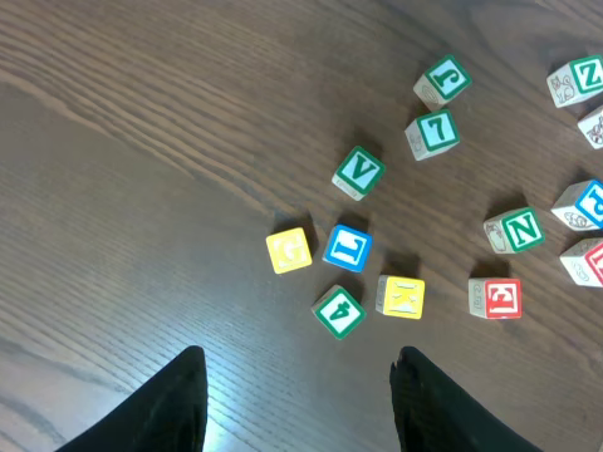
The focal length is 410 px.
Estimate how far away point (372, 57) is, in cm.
36.4
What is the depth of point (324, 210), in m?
0.352
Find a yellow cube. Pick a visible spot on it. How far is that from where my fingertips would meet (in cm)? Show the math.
Where the fingertips would meet: at (292, 370), depth ~ 9.5 cm
Yellow cube: at (289, 252), depth ~ 31.8 cm
Forward = object depth - fingertip depth = 31.8 - 9.5 = 22.3 cm
Right of the fingertips ~ -0.5 cm
Down from the fingertips ~ -1.3 cm
Total distance = sqrt(forward**2 + right**2 + down**2) = sqrt(22.3**2 + (-0.5)**2 + (-1.3)**2) = 22.3 cm
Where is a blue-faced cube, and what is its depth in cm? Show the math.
Pixel: (351, 242)
Edge pixels: (329, 242), (367, 255)
Size in the image = sqrt((367 - 329)**2 + (255 - 242)**2) = 40 px
True size ~ 3.1 cm
Distance from the camera = focal length * true size / size in the image = 410 * 3.1 / 40 = 31.8 cm
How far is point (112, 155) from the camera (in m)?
0.351
